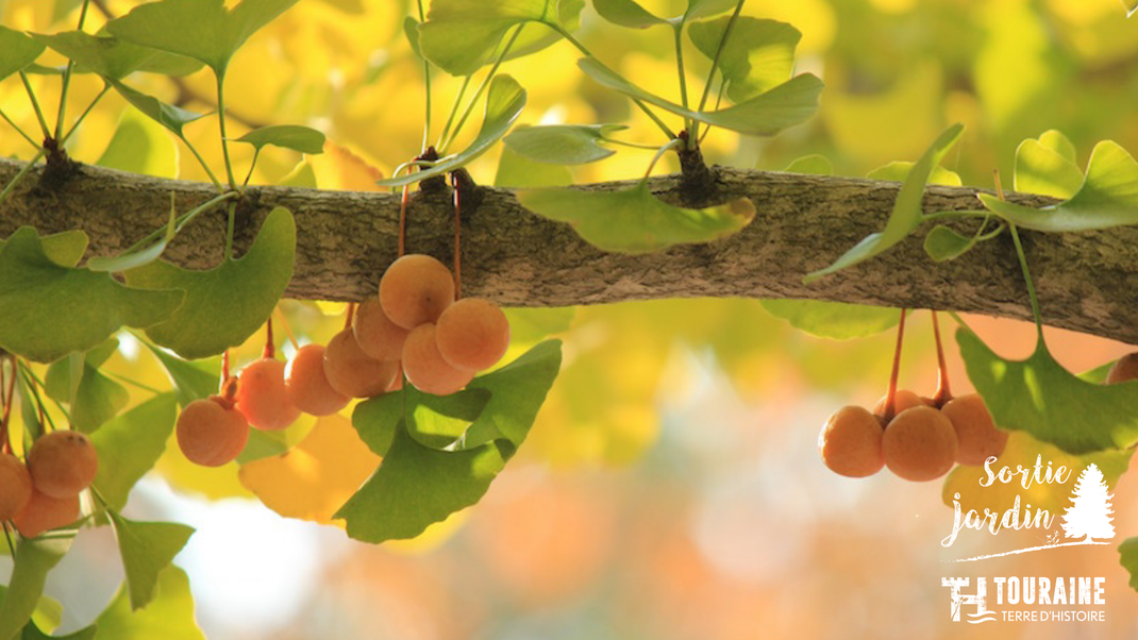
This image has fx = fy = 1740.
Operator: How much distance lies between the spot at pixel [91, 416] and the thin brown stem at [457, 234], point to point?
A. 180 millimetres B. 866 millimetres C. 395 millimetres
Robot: A
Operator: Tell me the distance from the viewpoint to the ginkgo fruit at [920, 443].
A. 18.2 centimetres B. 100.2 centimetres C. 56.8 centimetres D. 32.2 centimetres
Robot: C
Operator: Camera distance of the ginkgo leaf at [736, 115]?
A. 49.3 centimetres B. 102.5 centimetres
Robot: A
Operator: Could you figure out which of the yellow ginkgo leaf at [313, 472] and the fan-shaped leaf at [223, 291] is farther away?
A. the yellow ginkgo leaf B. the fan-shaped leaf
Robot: A
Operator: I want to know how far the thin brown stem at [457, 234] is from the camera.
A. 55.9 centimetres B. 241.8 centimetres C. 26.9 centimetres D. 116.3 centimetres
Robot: A
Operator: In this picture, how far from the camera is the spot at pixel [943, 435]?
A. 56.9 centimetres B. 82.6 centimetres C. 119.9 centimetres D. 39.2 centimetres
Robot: A
